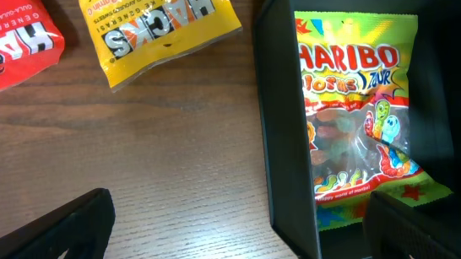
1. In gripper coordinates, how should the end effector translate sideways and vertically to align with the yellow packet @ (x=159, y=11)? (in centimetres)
Left by 5.9 centimetres, up by 4.6 centimetres.
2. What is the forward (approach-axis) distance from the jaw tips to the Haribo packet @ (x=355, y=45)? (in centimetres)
Around 16.8 centimetres.
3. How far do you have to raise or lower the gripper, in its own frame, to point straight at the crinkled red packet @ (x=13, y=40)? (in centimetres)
Up by 3.2 centimetres.
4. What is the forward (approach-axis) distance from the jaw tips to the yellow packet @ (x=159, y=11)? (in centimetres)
Around 15.0 centimetres.
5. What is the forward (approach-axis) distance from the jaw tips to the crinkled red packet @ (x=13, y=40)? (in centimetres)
Around 11.6 centimetres.
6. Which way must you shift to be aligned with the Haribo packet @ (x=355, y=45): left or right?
Right.
